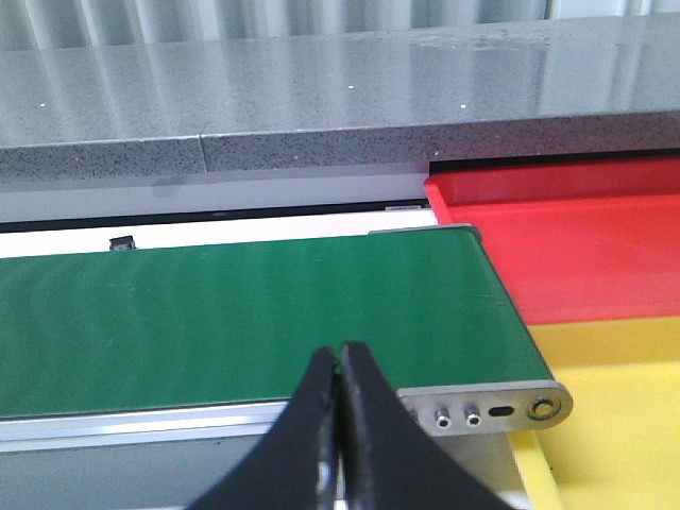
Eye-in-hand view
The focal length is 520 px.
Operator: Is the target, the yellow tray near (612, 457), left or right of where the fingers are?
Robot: right
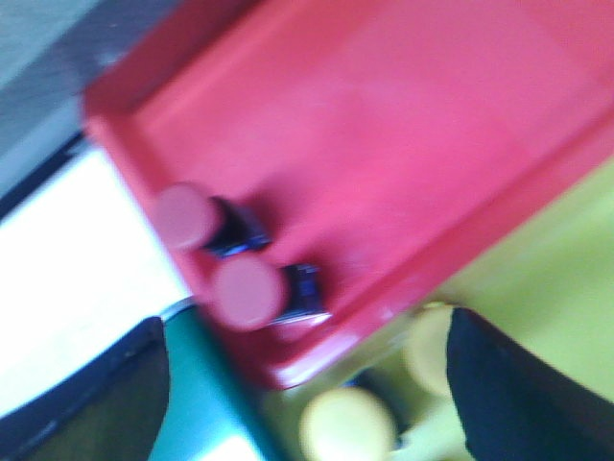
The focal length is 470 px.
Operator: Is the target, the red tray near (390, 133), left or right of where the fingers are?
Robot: right
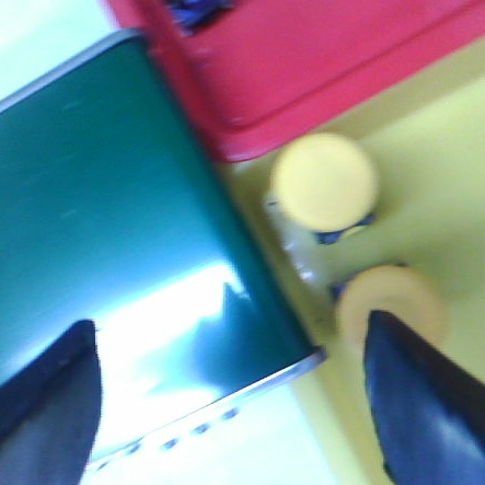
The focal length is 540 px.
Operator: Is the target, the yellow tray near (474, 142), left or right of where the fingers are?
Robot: right
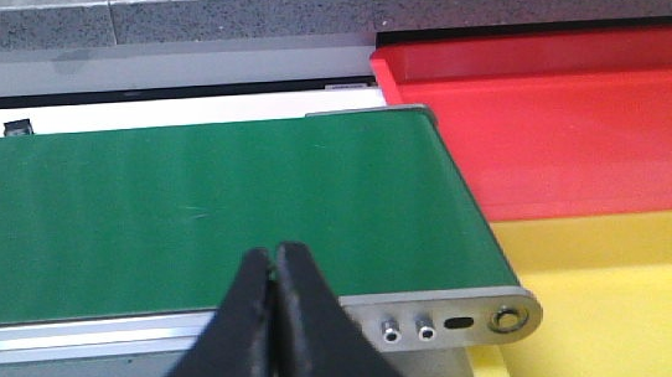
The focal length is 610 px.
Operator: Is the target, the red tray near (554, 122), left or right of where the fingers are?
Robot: right
